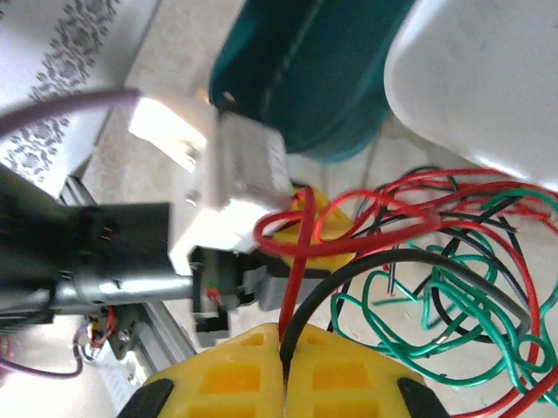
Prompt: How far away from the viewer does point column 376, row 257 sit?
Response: 7.9 centimetres

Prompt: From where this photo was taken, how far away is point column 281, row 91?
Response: 34.3 centimetres

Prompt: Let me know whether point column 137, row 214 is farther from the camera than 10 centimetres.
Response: yes

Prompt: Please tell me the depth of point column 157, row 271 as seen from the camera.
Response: 17.2 centimetres

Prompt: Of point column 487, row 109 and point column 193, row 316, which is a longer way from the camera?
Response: point column 487, row 109

